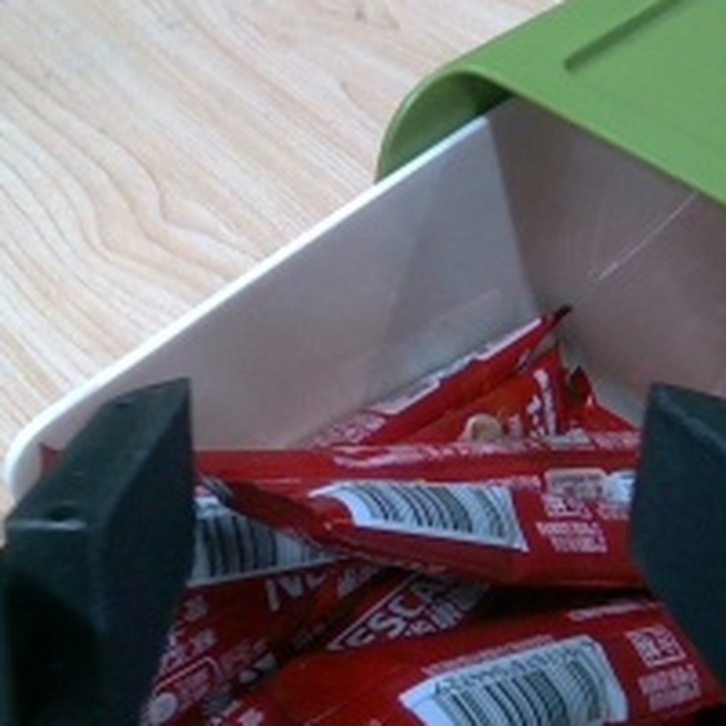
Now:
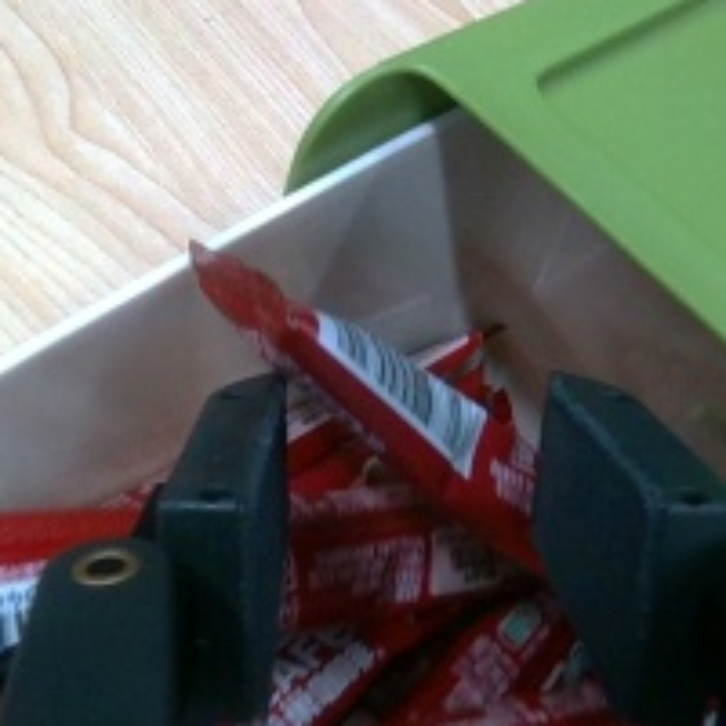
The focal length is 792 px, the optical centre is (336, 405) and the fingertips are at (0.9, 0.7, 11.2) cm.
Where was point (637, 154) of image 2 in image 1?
[661, 108]
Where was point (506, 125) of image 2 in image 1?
[551, 99]
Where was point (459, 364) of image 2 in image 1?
[534, 345]
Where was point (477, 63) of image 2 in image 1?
[516, 58]
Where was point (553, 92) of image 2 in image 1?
[581, 73]
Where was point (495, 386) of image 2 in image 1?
[571, 367]
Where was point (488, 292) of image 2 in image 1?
[551, 279]
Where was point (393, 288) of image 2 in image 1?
[463, 288]
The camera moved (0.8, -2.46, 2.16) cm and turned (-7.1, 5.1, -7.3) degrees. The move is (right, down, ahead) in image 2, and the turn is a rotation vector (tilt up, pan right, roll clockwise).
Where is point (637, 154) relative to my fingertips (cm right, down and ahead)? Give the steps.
Match in image 1: (661, 108)
Lens distortion: small
Corrected for the turn = (661, 108) rotated by (7.1, -5.1, 7.3) degrees = (637, 44)
Parallax in y = 44 - 154 = -110 px
Pixels from centre = 44 - 405 = -361 px
Depth = (focal length × move down - pixels from centre × move ahead) / parallax = (792 × (-2.46) - (-361) × 2.16) / (-110) = (-1948.32 - (-779.76)) / (-110) = -1168.56 / (-110) = 10.6 cm
Right of the camera = (x - centre x) × depth / focal length = (637 - 336) × 10.6 / 792 = 4.0 cm
Down from the camera = (y - centre y) × depth / focal length = (154 - 405) × 10.6 / 792 = -3.4 cm
From the fingertips = (right, down, depth) - fingertips = (4.0, -3.4, 10.6) - (0.9, 0.7, 11.2) = (3.1, -4.1, -0.6) cm
Would closing now pinch that exact spot? no
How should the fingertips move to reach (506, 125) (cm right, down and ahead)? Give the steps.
Match in image 1: (551, 99)
Lens distortion: small
Corrected for the turn = (551, 99) rotated by (7.1, -5.1, 7.3) degrees = (531, 16)
Parallax in y = 16 - 125 = -109 px
Pixels from centre = 16 - 405 = -389 px
Depth = (focal length × move down - pixels from centre × move ahead) / parallax = (792 × (-2.46) - (-389) × 2.16) / (-109) = (-1948.32 - (-840.24)) / (-109) = -1108.08 / (-109) = 10.2 cm
Right of the camera = (x - centre x) × depth / focal length = (506 - 336) × 10.2 / 792 = 2.2 cm
Down from the camera = (y - centre y) × depth / focal length = (125 - 405) × 10.2 / 792 = -3.6 cm
From the fingertips = (right, down, depth) - fingertips = (2.2, -3.6, 10.2) - (0.9, 0.7, 11.2) = (1.3, -4.3, -1.0) cm
Would closing now pinch that exact spot? no
